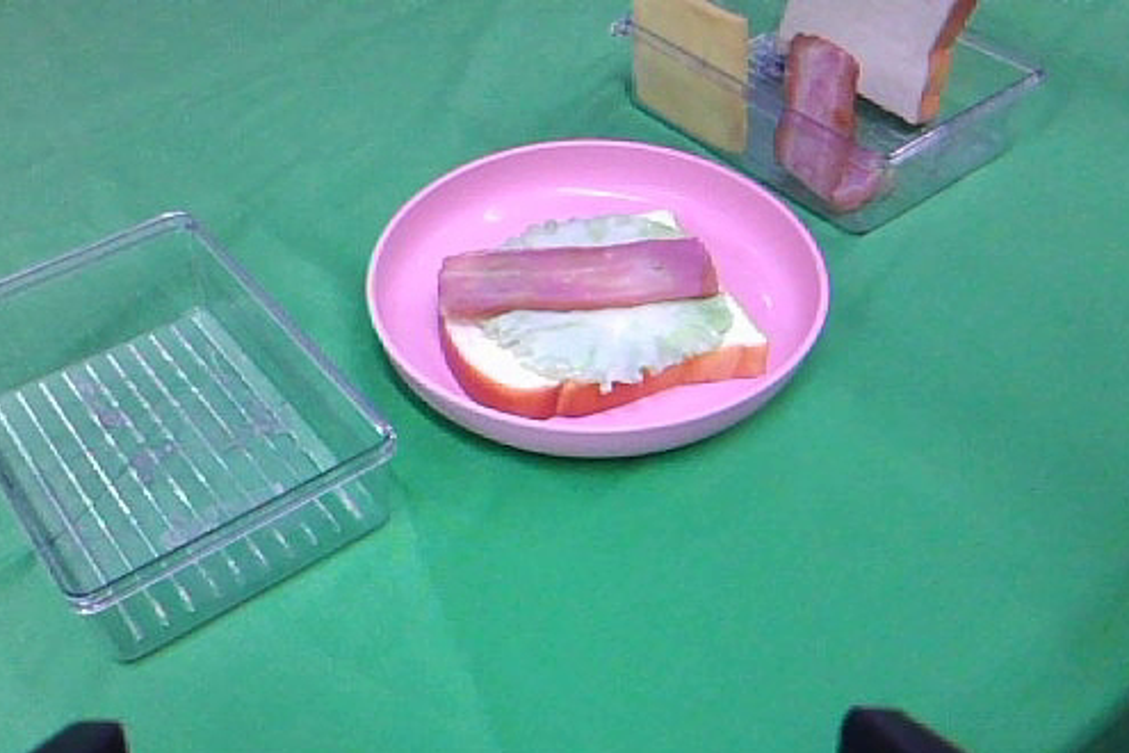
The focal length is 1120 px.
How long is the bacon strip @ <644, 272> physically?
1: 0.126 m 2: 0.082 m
1: 0.126 m
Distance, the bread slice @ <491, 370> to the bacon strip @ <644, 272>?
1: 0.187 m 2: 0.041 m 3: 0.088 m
3: 0.088 m
